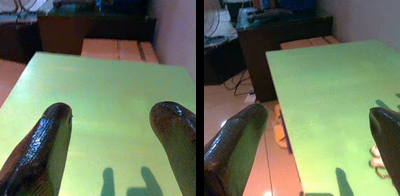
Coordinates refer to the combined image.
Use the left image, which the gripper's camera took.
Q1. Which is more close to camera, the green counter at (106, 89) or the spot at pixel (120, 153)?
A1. the spot at pixel (120, 153)

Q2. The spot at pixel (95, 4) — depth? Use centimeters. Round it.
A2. 90 cm

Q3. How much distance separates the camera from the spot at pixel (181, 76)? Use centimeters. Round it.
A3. 51 cm

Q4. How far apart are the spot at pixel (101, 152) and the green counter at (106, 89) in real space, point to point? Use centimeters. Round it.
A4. 18 cm

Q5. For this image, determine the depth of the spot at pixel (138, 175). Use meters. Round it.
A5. 0.29 m

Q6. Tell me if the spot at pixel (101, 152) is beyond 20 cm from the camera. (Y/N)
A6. Y

